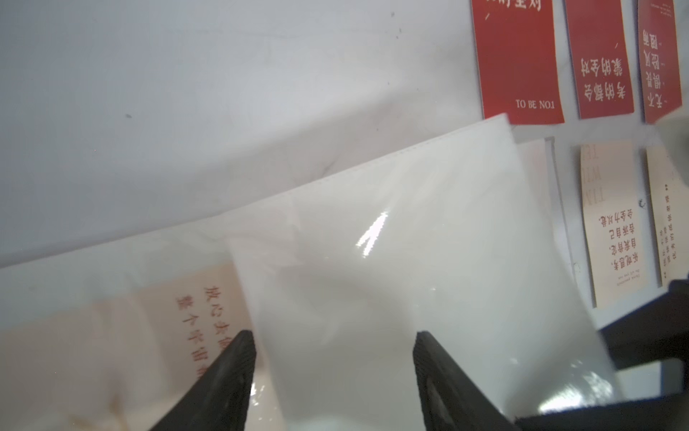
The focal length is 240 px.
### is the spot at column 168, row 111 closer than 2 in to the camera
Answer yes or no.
no

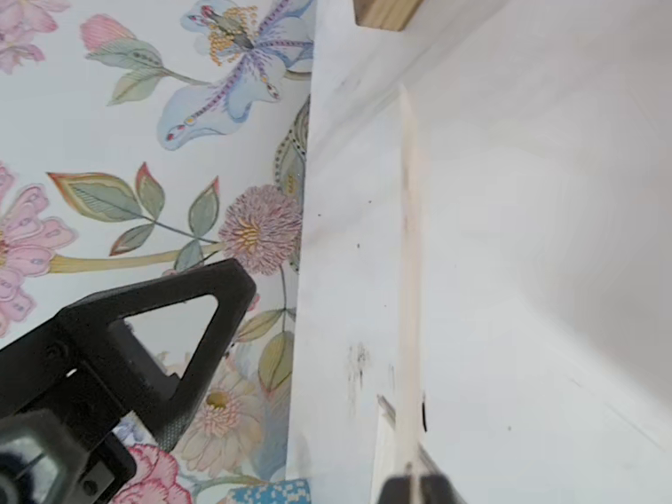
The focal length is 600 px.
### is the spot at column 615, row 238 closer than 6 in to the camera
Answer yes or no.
no

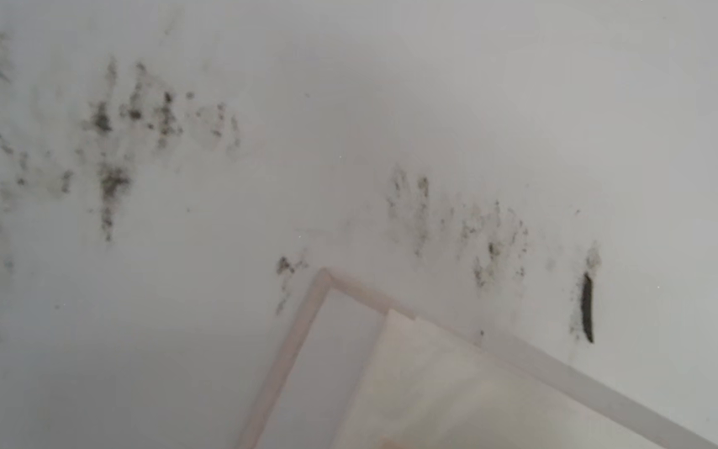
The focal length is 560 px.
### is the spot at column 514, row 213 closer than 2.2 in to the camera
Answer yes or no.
no

